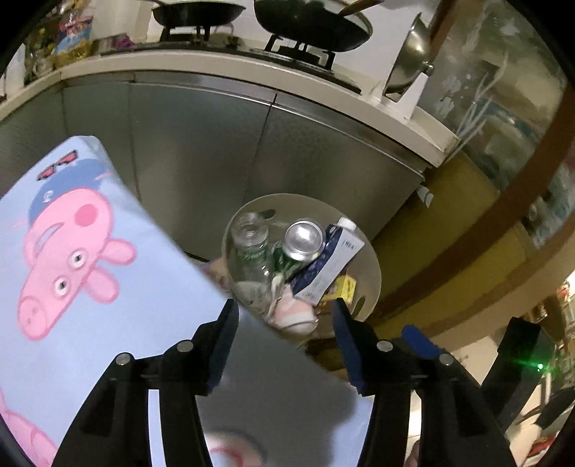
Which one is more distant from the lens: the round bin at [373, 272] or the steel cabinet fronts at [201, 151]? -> steel cabinet fronts
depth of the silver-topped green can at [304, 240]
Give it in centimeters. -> 28.9
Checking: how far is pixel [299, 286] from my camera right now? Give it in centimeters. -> 31.5
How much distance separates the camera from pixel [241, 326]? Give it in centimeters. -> 16.7
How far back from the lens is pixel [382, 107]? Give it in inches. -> 14.3
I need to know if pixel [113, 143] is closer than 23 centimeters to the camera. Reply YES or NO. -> NO
